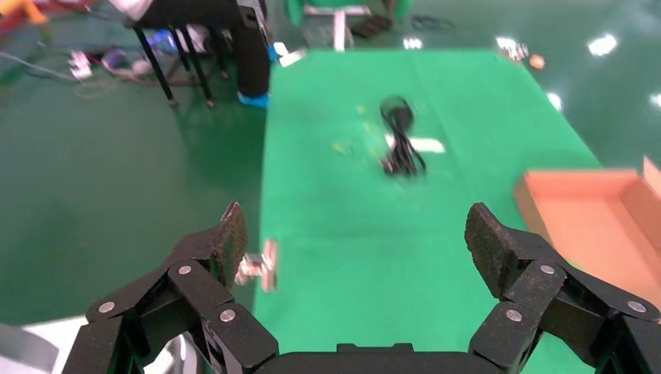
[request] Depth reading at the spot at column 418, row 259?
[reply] 19.0 in
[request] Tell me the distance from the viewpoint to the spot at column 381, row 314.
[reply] 16.9 in
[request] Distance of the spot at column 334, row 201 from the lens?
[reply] 21.8 in
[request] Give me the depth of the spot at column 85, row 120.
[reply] 56.2 in
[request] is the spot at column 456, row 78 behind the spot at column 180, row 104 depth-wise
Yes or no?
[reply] no
